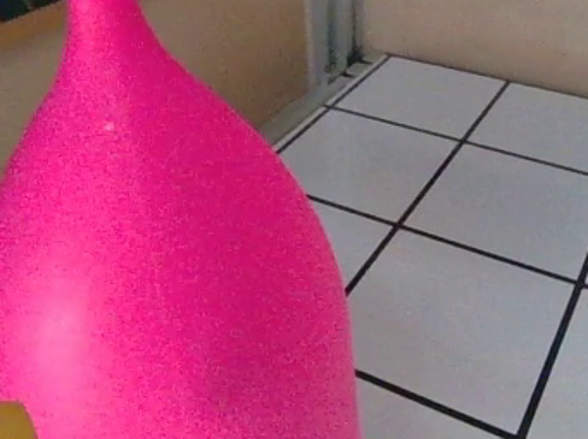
The pink bulb-shaped ornament @ (159, 272) sits 1.8 inches from the gripper's fingertips.
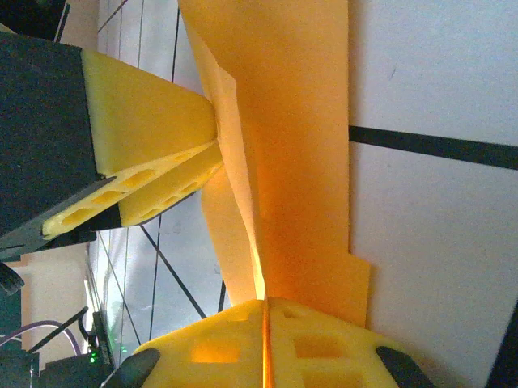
The green light @ (92, 360) sits 16.2 inches from the gripper's fingertips.
